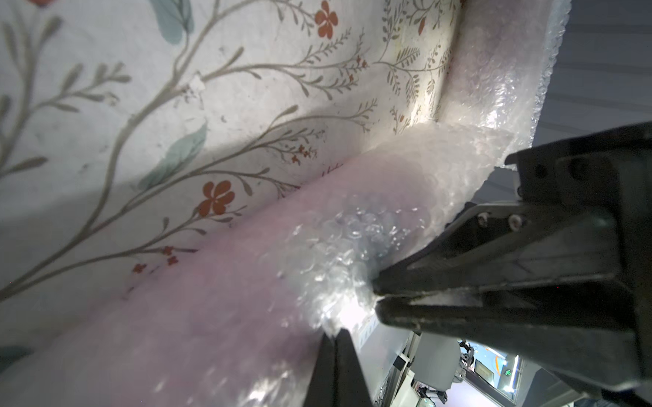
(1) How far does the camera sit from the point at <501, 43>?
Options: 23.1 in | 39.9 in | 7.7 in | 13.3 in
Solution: 7.7 in
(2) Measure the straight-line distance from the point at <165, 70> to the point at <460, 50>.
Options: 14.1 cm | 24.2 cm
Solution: 24.2 cm
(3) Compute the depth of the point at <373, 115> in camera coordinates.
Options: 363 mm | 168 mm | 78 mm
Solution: 168 mm
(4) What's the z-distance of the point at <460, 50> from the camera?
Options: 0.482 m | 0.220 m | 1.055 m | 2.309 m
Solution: 0.220 m
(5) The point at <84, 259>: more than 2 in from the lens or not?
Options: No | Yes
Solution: Yes
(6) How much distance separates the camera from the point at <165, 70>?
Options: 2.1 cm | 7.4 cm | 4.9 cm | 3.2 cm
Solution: 7.4 cm
